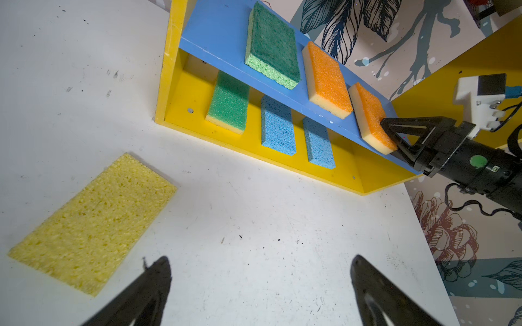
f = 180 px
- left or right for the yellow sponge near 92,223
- Confirmed: left.
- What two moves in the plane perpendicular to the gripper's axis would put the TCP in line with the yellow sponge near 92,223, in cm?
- Shift 16.7 cm to the left and 5.0 cm down.
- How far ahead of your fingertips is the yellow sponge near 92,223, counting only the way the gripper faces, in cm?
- Around 7.9 cm to go.
